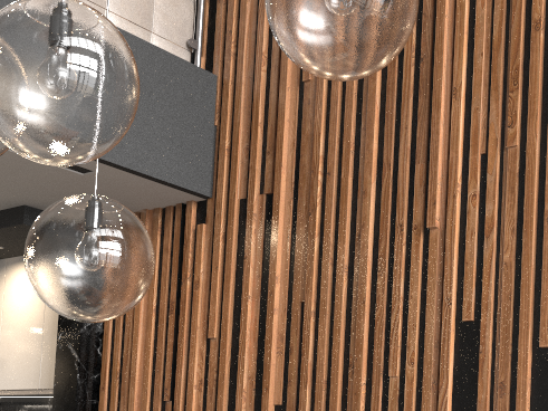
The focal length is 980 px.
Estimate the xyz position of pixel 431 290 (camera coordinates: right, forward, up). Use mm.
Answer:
(623, 3870, -331)

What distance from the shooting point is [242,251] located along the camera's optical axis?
467cm

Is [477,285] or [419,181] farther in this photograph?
[419,181]

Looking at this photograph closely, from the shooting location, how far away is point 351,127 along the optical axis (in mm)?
4358

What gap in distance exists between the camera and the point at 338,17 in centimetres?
151

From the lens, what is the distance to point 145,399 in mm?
4868

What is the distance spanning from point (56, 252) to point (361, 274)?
2.46 meters

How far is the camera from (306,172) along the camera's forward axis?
14.7 feet

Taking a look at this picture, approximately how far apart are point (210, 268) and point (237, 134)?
64 centimetres

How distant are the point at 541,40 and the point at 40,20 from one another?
2.74m

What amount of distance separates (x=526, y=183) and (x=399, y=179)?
1.98 ft

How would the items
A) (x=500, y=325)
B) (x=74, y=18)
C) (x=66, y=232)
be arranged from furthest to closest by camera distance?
1. (x=500, y=325)
2. (x=66, y=232)
3. (x=74, y=18)

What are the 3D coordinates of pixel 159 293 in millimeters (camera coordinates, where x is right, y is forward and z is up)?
(-581, 5006, -441)

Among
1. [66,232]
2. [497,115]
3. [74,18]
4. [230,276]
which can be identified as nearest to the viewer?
[74,18]

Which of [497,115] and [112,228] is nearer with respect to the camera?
[112,228]

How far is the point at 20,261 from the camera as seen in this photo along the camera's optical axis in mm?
6011

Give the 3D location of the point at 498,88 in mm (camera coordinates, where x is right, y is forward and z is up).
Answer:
(868, 3896, 444)

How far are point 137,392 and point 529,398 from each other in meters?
2.20

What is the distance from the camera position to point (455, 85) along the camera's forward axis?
4.03 m

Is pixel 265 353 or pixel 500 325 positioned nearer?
pixel 500 325

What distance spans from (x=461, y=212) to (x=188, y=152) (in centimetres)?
149

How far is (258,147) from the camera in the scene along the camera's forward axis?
4.72 metres

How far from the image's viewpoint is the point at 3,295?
6.06 m
